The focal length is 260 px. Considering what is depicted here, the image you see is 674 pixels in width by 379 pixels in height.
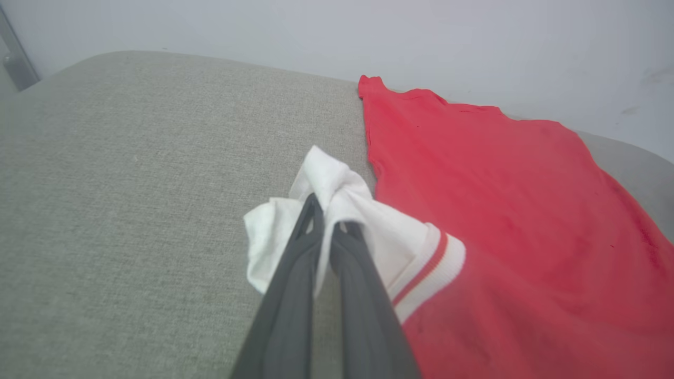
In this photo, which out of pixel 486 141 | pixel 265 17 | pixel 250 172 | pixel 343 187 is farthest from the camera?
pixel 265 17

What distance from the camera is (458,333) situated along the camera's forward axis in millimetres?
153

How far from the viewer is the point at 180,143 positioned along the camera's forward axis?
227 millimetres

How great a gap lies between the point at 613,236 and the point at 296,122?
1.107 feet

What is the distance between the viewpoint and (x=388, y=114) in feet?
1.051

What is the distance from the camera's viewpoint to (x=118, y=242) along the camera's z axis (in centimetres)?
15.9

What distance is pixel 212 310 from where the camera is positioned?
0.145 metres

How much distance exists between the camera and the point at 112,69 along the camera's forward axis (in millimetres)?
316

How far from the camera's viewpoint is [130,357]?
0.406 feet

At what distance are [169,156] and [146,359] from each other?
0.151m

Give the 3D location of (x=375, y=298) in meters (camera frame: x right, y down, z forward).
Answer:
(0.010, 0.028, 0.062)

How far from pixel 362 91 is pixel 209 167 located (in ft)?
0.776

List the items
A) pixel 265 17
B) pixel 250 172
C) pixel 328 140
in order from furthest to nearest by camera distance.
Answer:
1. pixel 265 17
2. pixel 328 140
3. pixel 250 172

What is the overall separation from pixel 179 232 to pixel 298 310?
0.145m

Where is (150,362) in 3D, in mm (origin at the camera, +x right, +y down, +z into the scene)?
(-92, 92, 124)

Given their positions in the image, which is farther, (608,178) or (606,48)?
(606,48)

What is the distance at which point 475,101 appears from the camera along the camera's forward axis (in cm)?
60.6

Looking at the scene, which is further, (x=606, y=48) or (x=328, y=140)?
(x=606, y=48)

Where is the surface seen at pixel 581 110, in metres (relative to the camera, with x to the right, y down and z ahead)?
(0.618, -0.176, 0.614)

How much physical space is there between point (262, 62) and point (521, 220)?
21.20 inches

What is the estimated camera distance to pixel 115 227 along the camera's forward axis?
16.5 cm

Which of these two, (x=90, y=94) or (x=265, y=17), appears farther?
(x=265, y=17)

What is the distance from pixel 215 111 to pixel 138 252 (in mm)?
164
